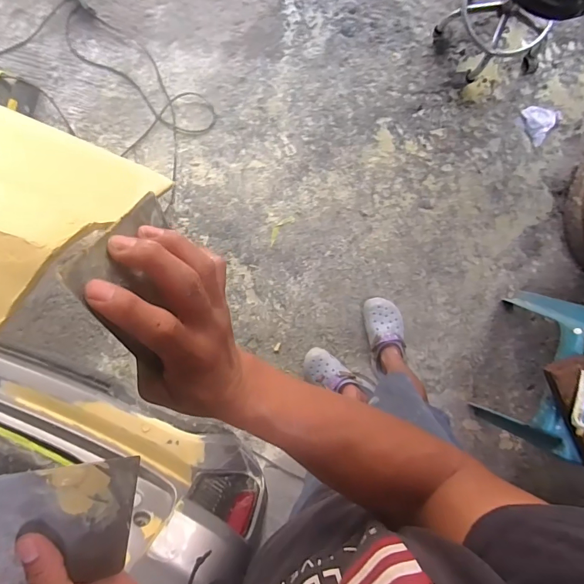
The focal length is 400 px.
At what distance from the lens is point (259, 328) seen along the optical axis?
4.760ft

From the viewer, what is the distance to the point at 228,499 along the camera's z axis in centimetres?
80.3

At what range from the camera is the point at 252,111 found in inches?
54.42

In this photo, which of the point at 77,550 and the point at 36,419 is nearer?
the point at 77,550

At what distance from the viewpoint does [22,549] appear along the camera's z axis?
27.0cm

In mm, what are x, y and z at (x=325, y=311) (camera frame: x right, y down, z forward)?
(118, 75, 1451)

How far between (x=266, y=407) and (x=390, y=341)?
108.1 centimetres

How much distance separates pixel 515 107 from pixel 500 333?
0.737 meters

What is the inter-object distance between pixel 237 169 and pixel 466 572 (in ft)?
4.409

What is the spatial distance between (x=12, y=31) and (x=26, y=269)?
1.713 meters

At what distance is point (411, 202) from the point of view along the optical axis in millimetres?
1381

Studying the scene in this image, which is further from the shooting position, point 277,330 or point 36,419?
point 277,330

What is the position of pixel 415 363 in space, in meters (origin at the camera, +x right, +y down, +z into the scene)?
(0.439, 0.258, 1.434)

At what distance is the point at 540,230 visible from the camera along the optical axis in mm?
1388

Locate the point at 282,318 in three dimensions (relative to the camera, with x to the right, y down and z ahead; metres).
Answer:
(-0.038, 0.102, 1.452)

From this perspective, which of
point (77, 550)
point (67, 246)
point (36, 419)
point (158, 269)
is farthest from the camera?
point (36, 419)

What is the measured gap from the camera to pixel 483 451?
1.422 meters

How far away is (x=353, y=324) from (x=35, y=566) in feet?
4.095

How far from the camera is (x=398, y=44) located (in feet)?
4.369

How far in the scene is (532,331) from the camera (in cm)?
134.5

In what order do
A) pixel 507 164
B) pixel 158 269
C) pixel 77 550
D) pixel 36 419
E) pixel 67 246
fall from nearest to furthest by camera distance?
1. pixel 67 246
2. pixel 158 269
3. pixel 77 550
4. pixel 36 419
5. pixel 507 164

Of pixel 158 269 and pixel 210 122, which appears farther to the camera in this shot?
pixel 210 122

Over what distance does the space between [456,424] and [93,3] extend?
1.929 metres
